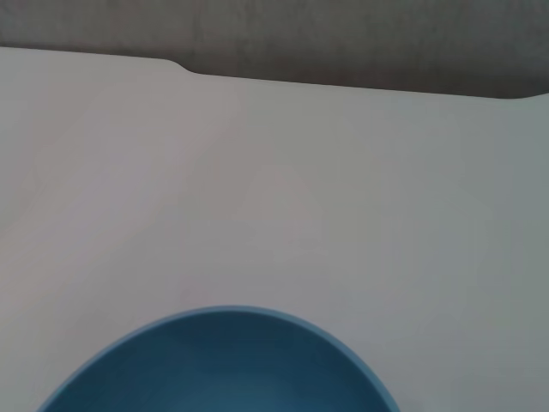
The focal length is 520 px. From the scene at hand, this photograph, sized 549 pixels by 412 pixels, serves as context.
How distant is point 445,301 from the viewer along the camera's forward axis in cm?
31.8

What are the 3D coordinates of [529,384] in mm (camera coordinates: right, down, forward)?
(130, 92, 274)

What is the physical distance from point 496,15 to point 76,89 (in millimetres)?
434

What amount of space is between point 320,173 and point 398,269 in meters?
0.116

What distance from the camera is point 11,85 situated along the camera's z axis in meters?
0.612

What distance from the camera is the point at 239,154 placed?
457mm

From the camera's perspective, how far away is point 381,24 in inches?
19.26

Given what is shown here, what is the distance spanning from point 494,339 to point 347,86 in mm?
323

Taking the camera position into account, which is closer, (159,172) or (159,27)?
(159,172)

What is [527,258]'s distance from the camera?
0.335 meters

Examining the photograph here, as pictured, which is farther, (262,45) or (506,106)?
(262,45)

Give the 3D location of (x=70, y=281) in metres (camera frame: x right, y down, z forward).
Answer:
(-0.147, 0.052, 0.367)

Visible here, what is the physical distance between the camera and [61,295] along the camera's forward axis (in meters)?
0.358

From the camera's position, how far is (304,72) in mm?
557

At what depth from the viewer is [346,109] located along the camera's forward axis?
0.487 meters

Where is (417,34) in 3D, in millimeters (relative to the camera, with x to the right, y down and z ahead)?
(126, -159, 482)

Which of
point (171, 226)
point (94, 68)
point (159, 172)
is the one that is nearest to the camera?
point (171, 226)

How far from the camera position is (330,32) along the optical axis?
20.27 inches

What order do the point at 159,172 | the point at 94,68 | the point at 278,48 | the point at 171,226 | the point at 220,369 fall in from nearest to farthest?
the point at 220,369 < the point at 171,226 < the point at 159,172 < the point at 278,48 < the point at 94,68

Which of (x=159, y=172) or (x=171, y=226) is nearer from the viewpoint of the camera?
(x=171, y=226)

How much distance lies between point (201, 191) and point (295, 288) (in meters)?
0.131

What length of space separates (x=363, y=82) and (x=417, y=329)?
11.96 inches

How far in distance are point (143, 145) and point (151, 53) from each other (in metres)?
0.189
